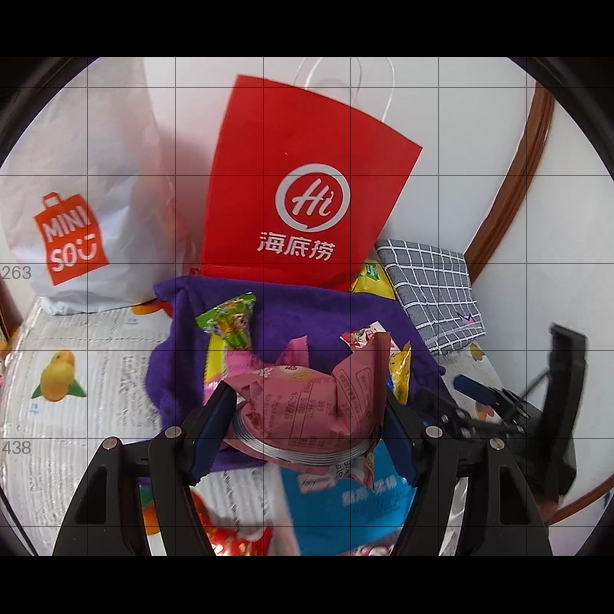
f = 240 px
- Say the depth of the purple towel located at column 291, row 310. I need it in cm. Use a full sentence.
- The photo places the purple towel located at column 291, row 310 at a depth of 31.9 centimetres.
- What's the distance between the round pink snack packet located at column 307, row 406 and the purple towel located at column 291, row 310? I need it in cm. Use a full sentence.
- The segment joining the round pink snack packet located at column 307, row 406 and the purple towel located at column 291, row 310 has a length of 23.5 centimetres.
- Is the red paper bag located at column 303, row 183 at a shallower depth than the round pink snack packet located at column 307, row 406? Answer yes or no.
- no
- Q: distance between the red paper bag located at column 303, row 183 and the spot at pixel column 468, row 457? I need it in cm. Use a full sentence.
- Going straight from the red paper bag located at column 303, row 183 to the spot at pixel column 468, row 457 covers 25.6 centimetres.
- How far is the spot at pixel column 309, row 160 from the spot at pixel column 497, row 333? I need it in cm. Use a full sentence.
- Between the spot at pixel column 309, row 160 and the spot at pixel column 497, row 333, the distance is 67.9 centimetres.
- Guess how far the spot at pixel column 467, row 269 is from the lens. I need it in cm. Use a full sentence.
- The camera is separated from the spot at pixel column 467, row 269 by 57.8 centimetres.
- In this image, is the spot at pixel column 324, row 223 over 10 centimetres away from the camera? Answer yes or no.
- yes
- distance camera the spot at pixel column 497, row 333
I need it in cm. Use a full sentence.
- The estimated depth of the spot at pixel column 497, row 333 from the camera is 51.9 centimetres.
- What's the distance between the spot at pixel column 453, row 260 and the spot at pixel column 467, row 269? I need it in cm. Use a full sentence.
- The straight-line distance between the spot at pixel column 453, row 260 and the spot at pixel column 467, row 269 is 15.1 centimetres.
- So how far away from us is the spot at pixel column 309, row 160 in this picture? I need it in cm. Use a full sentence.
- The spot at pixel column 309, row 160 has a depth from the camera of 19.6 centimetres.
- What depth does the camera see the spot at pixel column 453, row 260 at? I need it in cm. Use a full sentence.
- In this image, the depth of the spot at pixel column 453, row 260 is roughly 49.1 centimetres.
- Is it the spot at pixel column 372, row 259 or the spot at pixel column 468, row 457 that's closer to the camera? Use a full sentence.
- From the camera's viewpoint, the closer of the spot at pixel column 372, row 259 and the spot at pixel column 468, row 457 is the spot at pixel column 468, row 457.
